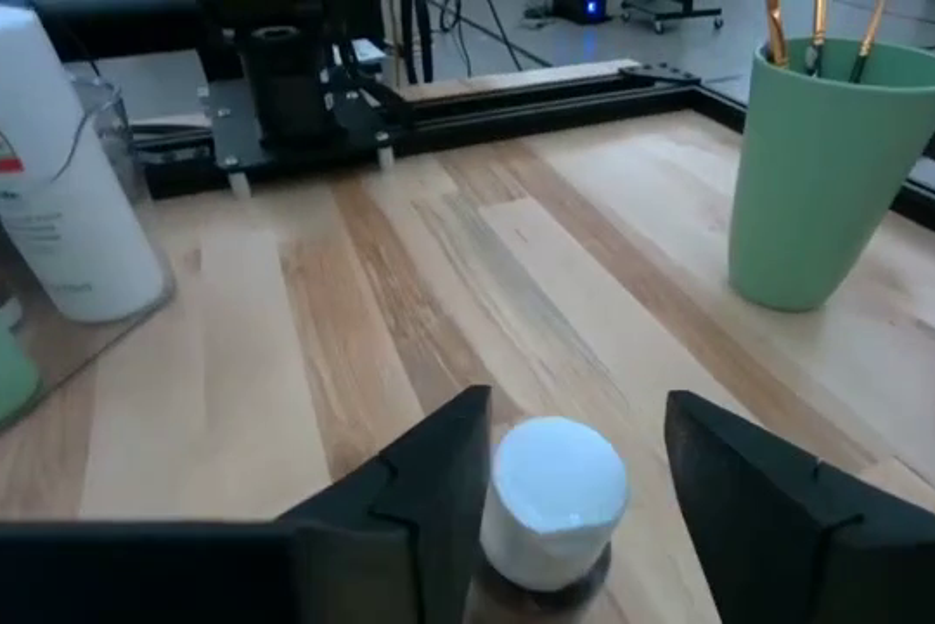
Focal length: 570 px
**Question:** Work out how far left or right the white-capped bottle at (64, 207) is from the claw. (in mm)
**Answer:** Measured sideways from the fingers, the position of the white-capped bottle at (64, 207) is 220 mm left.

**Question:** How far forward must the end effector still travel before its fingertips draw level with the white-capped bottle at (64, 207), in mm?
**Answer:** Only counting the approach direction, the white-capped bottle at (64, 207) is forward of the fingertip plane by 155 mm.

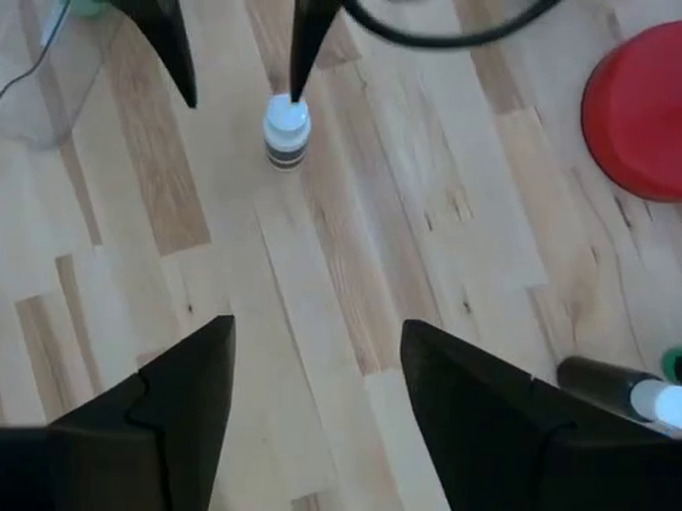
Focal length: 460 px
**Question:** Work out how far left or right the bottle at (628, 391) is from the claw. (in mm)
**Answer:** Measured sideways from the fingers, the position of the bottle at (628, 391) is 226 mm right.

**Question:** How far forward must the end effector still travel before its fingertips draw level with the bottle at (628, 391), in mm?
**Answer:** Only counting the approach direction, the bottle at (628, 391) is forward of the fingertip plane by 163 mm.

